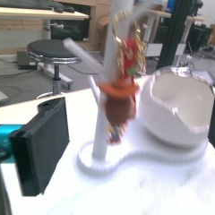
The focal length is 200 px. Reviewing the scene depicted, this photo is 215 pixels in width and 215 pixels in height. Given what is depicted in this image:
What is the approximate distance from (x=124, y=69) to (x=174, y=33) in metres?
1.221

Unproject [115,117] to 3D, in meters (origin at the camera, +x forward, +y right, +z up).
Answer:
(0.192, 0.009, -0.009)

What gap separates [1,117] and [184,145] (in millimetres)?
303

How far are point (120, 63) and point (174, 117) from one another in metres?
0.119

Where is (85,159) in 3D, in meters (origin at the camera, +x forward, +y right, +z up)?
(0.263, -0.029, -0.069)

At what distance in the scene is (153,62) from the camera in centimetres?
274.3

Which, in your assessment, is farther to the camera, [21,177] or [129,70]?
[129,70]

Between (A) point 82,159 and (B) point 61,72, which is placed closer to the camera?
(A) point 82,159

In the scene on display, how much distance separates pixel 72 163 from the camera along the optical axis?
271 mm

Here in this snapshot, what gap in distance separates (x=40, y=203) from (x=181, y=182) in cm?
18.3

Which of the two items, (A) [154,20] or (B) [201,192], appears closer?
(B) [201,192]

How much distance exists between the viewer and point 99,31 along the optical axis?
8.701 ft

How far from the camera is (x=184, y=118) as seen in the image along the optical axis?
1.147 feet

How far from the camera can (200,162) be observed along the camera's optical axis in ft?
0.995

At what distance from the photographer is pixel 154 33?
218.1 centimetres

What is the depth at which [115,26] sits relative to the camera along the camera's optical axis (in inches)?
6.95

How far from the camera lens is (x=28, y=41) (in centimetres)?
171.8
